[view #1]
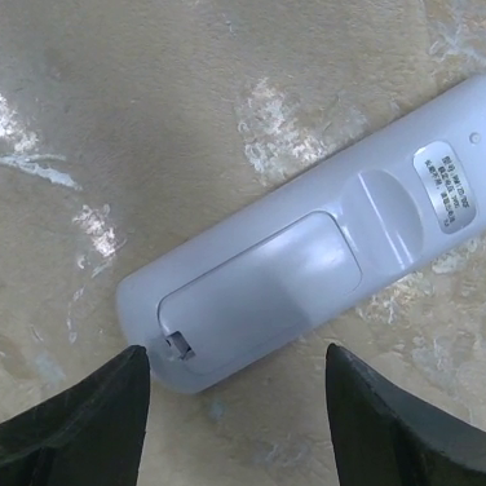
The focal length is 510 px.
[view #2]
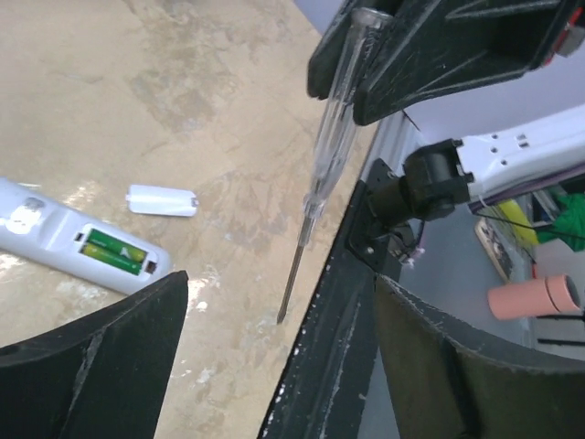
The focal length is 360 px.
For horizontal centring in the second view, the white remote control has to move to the right.
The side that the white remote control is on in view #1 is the right.
